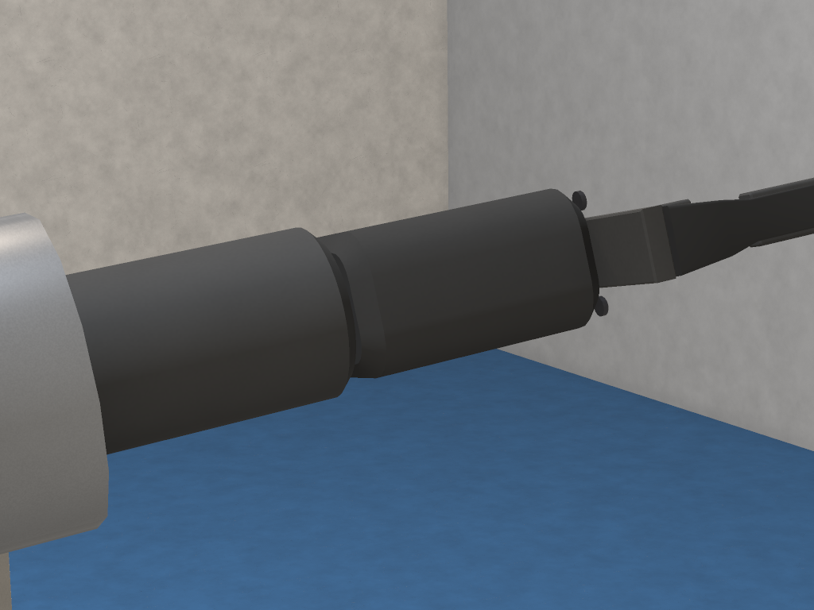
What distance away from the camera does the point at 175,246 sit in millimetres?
4472

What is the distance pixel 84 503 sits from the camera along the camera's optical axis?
35.4cm

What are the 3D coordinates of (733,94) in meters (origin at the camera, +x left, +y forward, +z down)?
(-0.742, 3.777, -0.478)

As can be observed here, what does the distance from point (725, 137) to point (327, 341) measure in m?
3.540

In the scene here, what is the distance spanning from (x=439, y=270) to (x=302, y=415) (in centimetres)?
366.8

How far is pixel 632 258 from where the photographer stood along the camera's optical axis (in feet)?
1.274

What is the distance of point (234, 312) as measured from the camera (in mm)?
370

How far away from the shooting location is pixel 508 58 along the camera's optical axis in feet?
14.906

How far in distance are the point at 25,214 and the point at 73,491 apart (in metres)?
0.065

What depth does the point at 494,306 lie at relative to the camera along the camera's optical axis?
39.0 cm

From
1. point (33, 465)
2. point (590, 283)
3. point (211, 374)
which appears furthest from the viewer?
point (590, 283)

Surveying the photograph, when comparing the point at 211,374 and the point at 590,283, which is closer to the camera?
the point at 211,374

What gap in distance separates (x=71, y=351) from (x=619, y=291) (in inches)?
154.63

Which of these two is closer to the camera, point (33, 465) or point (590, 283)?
point (33, 465)

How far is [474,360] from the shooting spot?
4.605 metres

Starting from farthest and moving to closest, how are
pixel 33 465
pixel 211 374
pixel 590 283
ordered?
pixel 590 283 → pixel 211 374 → pixel 33 465

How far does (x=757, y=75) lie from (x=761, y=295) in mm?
493

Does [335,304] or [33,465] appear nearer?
[33,465]

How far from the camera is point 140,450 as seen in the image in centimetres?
373.5

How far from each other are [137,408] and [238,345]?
0.086 ft

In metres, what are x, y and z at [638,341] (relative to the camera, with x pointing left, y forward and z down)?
(-0.582, 4.174, 0.093)

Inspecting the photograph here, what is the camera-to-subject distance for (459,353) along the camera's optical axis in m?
0.393

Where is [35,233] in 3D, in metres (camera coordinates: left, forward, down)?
(0.080, 0.356, -0.015)
